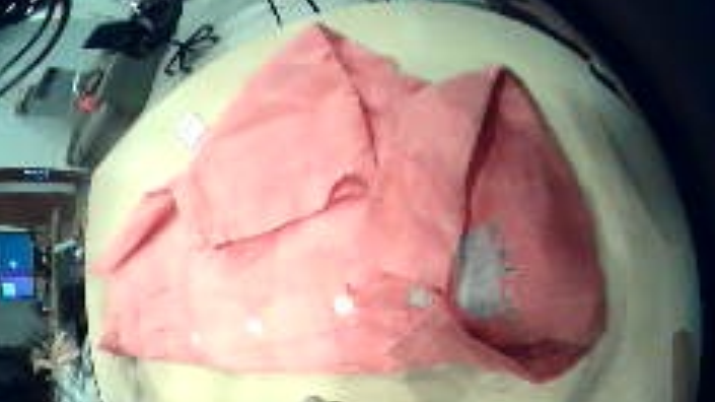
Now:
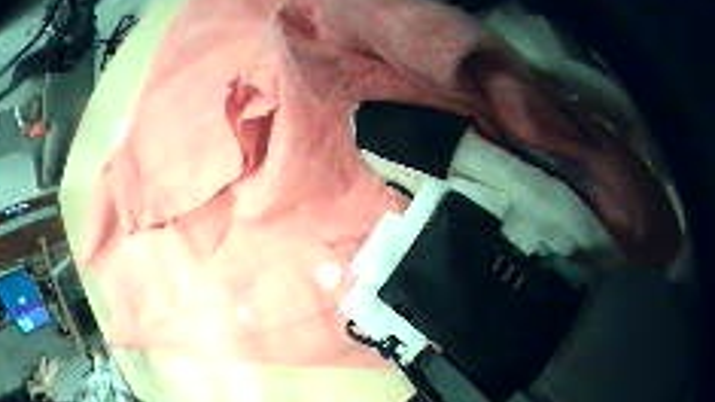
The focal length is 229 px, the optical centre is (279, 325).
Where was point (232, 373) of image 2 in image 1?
out of view
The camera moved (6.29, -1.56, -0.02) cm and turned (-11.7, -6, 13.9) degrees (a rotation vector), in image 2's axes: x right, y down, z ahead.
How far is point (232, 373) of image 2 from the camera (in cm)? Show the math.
In image 1: out of view, so can't triangulate
Depth by eye ≈ 25.0 cm
